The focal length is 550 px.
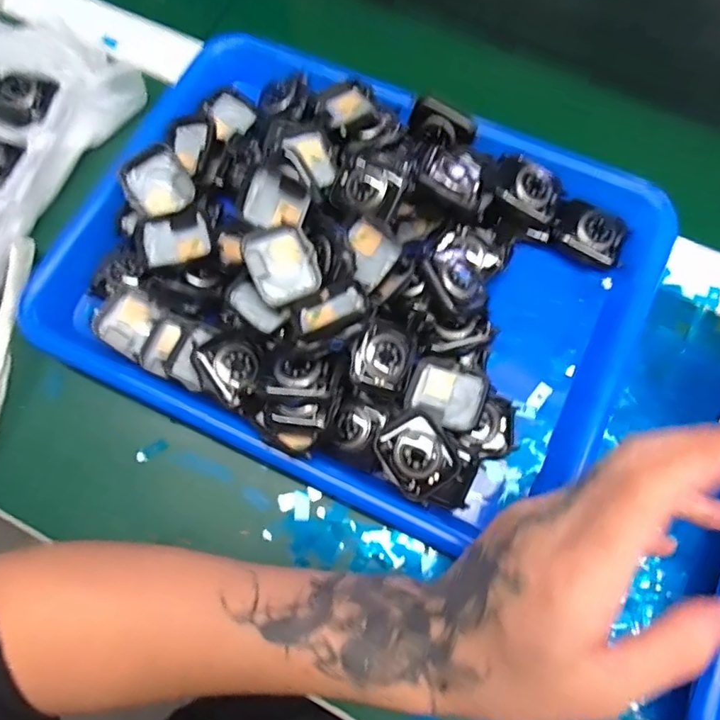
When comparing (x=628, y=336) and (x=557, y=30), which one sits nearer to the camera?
(x=628, y=336)

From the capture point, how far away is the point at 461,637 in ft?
0.680

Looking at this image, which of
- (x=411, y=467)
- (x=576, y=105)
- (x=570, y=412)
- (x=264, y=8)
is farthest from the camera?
(x=576, y=105)

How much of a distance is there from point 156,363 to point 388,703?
0.700 ft

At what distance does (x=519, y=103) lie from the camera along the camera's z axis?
192.8cm

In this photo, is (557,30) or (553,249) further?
(557,30)

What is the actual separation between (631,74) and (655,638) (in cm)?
195.2

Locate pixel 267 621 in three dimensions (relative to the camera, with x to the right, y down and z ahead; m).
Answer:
(-0.039, 0.111, 0.230)

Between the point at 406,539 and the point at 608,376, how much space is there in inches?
5.68

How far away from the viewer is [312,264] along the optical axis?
0.315 metres

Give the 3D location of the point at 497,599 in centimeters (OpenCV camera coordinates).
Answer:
(5.1, 8.9, 19.9)

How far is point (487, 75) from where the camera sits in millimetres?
1891

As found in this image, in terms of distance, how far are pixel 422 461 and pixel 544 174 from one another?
190mm

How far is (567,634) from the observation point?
7.15 inches

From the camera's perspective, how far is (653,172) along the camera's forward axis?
6.031 feet

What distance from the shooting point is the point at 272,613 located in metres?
0.233

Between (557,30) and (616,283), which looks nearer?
(616,283)

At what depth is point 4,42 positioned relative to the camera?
0.392 meters

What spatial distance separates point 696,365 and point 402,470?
0.195 m

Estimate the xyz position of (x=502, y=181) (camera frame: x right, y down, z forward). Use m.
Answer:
(0.086, -0.107, 0.330)

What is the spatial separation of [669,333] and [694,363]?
0.076 feet

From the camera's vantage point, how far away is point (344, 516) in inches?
12.06

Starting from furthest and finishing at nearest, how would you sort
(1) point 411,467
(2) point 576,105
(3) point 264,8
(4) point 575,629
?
(2) point 576,105
(3) point 264,8
(1) point 411,467
(4) point 575,629
